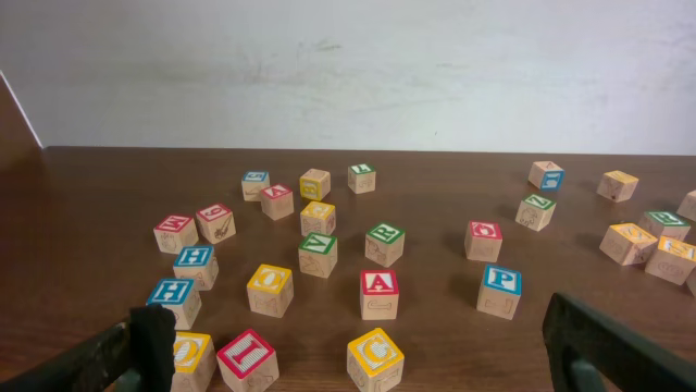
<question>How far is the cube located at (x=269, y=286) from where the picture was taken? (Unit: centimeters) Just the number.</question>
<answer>29.6</answer>
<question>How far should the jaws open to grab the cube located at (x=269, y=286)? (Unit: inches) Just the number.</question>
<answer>1.7</answer>
